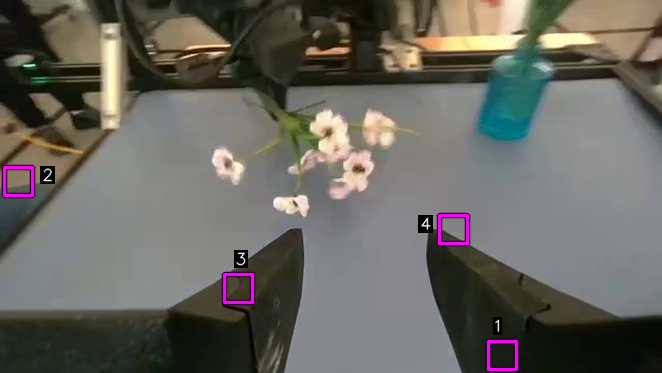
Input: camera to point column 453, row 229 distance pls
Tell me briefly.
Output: The distance between the lens and point column 453, row 229 is 32.0 cm.
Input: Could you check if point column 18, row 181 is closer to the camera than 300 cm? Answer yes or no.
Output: yes
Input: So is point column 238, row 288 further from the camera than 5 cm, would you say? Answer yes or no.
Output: yes
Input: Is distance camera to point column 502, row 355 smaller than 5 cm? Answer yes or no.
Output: no
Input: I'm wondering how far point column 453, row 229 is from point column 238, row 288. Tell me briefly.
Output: From point column 238, row 288 to point column 453, row 229 it is 28.8 cm.
